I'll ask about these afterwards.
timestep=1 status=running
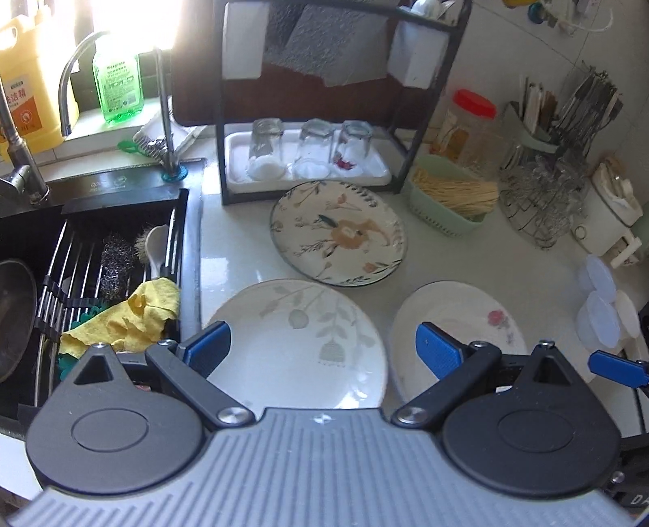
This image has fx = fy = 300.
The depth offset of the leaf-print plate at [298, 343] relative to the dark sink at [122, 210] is -3.0 in.
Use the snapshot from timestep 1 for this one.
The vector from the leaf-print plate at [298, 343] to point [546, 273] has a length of 18.8 in.
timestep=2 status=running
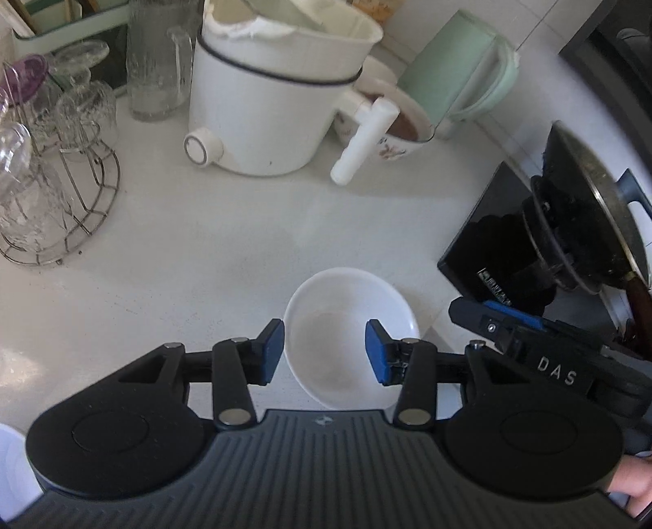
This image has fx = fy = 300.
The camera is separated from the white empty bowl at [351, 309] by 11.0 in.
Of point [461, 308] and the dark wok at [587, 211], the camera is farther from the dark wok at [587, 211].
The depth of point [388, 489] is 1.6 in.
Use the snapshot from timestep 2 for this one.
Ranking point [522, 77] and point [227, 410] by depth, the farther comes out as point [522, 77].
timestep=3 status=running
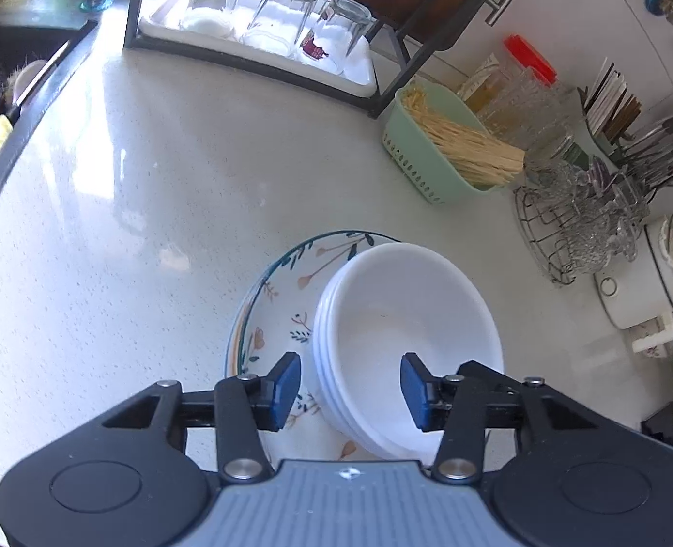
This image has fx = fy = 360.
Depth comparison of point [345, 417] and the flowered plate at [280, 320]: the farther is the flowered plate at [280, 320].
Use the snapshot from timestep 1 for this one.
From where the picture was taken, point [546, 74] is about 19.6 in away.
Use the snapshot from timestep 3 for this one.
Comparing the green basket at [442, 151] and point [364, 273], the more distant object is the green basket at [442, 151].
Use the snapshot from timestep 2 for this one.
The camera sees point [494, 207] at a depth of 19.0 in.
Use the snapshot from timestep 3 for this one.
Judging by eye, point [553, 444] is 2.4 in from the camera.
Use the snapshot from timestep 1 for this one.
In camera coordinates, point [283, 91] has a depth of 15.5 in.
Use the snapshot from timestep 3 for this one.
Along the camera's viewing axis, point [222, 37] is 12.4 in out.
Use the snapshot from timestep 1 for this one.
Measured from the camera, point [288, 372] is 12.1 in away.
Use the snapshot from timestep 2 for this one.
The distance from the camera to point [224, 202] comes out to 11.7 in.
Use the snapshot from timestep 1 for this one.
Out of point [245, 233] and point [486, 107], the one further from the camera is point [486, 107].
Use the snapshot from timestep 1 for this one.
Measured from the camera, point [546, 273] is 18.7 in away.
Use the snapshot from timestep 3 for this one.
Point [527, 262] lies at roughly 17.4 in from the camera.
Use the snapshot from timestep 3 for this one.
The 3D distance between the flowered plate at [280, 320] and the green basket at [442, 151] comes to 9.5 in.
